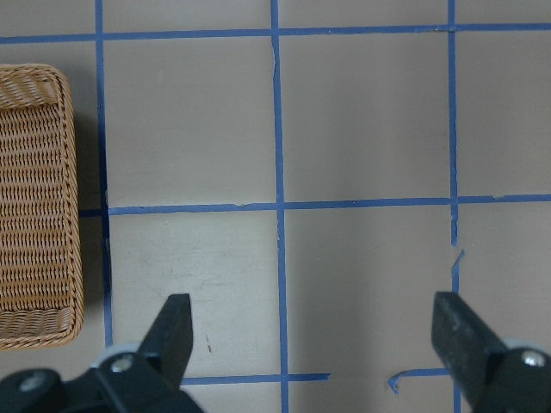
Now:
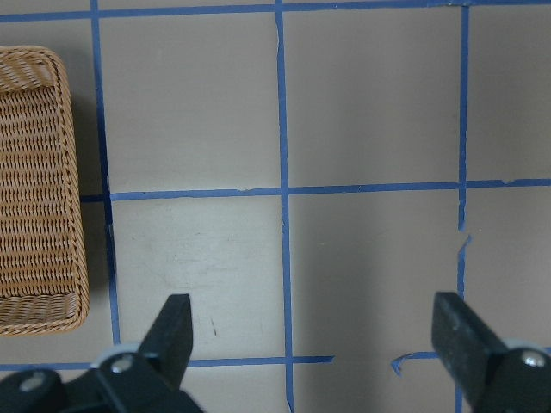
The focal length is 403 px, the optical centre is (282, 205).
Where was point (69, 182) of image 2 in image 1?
[68, 195]
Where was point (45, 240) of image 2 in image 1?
[41, 254]
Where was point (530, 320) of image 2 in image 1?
[526, 336]
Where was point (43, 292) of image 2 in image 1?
[37, 306]
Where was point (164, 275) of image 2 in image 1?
[160, 290]
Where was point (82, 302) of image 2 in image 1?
[76, 315]
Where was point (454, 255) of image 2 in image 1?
[448, 269]
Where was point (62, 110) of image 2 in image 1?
[64, 125]
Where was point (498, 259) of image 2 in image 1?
[491, 274]
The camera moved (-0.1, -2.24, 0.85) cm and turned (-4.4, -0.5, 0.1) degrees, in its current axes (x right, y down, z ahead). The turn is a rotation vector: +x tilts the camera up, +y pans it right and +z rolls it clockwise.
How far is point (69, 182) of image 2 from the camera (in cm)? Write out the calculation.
In image 1: (68, 195)
Lens distortion: small
Without the rotation = (68, 195) rotated by (4.4, 0.5, -0.1) degrees = (71, 164)
Disparity in y = 164 - 182 = -18 px
Pixels from centre = 164 - 205 = -41 px
Depth = (focal length * move down - pixels from centre * move ahead) / disparity = (403 * (-2.24) - (-41) * 0.85) / (-18) = (-902.72 - (-34.85)) / (-18) = -867.87 / (-18) = 48.2 cm
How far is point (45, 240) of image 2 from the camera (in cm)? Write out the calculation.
In image 1: (41, 254)
Lens distortion: small
Without the rotation = (41, 254) rotated by (4.4, 0.5, -0.1) degrees = (47, 223)
Disparity in y = 223 - 240 = -17 px
Pixels from centre = 223 - 205 = 18 px
Depth = (focal length * move down - pixels from centre * move ahead) / disparity = (403 * (-2.24) - 18 * 0.85) / (-17) = (-902.72 - 15.3) / (-17) = -918.02 / (-17) = 54.0 cm
